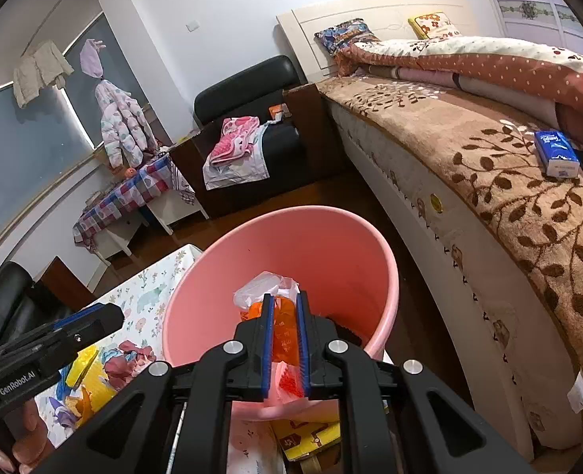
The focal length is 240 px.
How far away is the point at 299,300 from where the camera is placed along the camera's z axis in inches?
4.41

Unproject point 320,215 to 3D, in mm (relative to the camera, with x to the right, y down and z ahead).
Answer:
(31, -23, 265)

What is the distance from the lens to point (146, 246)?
1758 mm

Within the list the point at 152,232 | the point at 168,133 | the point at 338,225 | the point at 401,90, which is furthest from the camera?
the point at 152,232

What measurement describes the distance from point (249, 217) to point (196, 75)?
130.8cm

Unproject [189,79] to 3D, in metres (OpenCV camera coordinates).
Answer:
(-0.819, -1.292, 1.565)

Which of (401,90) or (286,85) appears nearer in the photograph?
(401,90)

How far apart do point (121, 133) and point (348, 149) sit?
155.9 centimetres

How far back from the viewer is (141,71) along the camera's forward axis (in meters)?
1.360

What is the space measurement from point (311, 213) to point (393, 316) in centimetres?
15.5

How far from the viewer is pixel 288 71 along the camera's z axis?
144.0 centimetres

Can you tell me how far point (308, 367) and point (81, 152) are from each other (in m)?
2.853

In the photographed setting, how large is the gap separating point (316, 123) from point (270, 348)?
4.168 ft

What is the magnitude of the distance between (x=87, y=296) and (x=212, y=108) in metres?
1.507

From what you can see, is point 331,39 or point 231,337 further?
point 331,39

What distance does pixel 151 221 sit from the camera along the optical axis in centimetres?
207.8

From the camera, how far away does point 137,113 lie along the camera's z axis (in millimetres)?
1408

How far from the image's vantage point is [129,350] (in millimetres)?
224

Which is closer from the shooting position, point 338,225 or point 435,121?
point 338,225

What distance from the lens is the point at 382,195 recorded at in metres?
0.808

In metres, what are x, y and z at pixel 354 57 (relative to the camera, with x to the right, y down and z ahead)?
(0.359, -0.999, 1.063)

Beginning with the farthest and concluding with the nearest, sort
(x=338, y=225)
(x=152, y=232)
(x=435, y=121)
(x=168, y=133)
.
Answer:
(x=152, y=232)
(x=168, y=133)
(x=435, y=121)
(x=338, y=225)

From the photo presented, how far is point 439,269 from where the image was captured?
0.460m
